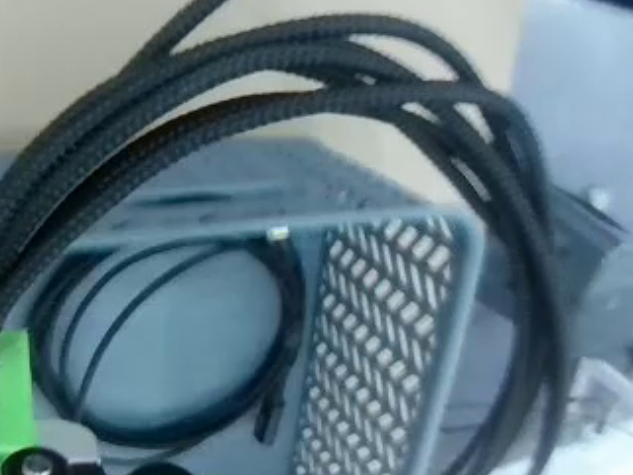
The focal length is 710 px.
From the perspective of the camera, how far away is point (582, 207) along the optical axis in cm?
146.7

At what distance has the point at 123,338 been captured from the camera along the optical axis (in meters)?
0.395

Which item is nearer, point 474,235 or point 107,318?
point 474,235

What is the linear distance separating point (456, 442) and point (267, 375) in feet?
5.730

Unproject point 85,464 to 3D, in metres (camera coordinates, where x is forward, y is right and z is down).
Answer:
(0.100, -0.033, 0.035)

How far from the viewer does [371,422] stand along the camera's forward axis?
1.312 ft

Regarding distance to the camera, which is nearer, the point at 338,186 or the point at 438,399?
the point at 338,186

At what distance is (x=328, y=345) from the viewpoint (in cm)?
43.6

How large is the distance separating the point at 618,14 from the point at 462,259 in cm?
159.7

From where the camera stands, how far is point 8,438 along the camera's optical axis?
101mm

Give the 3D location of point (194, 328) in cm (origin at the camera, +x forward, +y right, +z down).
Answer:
(41.3, -7.0, 5.3)

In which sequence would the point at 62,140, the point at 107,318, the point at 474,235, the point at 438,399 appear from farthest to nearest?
the point at 107,318, the point at 438,399, the point at 474,235, the point at 62,140

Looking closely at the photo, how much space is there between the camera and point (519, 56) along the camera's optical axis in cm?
155.1

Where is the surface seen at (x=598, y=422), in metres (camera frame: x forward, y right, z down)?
(2.252, 0.963, 0.624)

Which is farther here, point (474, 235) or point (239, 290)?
point (239, 290)

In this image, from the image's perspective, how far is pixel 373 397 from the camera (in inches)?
15.51

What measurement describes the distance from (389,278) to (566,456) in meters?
2.072

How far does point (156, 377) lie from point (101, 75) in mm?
185

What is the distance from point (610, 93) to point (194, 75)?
5.960 feet

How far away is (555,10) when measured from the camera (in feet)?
5.076

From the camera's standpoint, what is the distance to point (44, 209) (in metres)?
0.116

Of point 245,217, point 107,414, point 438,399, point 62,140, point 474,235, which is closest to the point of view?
point 62,140

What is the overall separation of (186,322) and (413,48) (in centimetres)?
20.4
